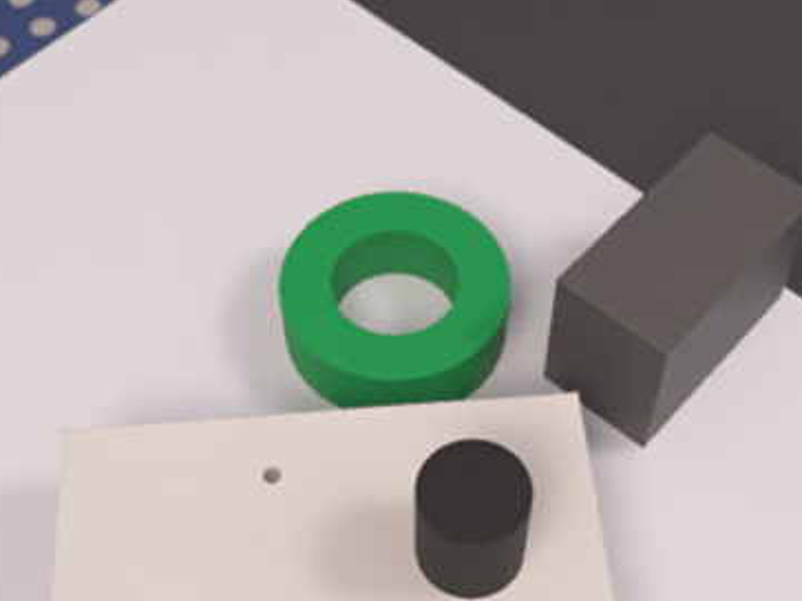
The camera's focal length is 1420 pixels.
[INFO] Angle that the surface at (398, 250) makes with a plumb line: 0 deg
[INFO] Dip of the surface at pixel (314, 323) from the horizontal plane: 0 deg
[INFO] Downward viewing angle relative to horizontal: 55 deg
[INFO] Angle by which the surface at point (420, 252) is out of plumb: 0 deg
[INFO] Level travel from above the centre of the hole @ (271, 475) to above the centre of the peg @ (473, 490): 0.05 m
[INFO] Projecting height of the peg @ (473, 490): 0.03 m
